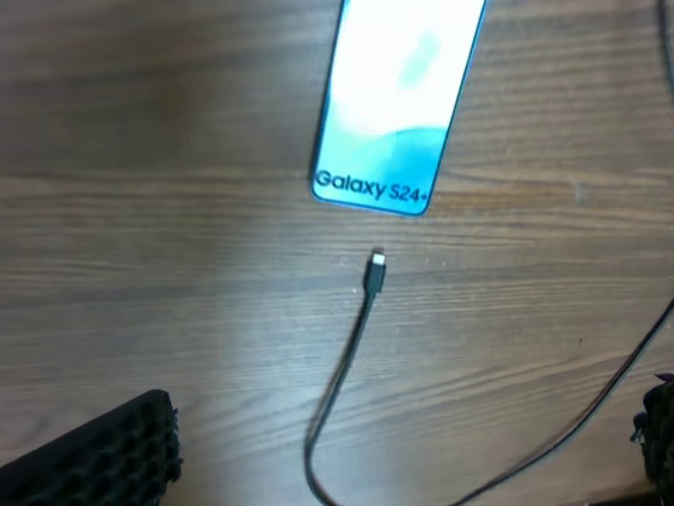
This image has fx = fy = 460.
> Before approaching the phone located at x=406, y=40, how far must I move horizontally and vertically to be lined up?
0.5 centimeters right, 6.7 centimeters up
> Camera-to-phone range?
24.6 centimeters
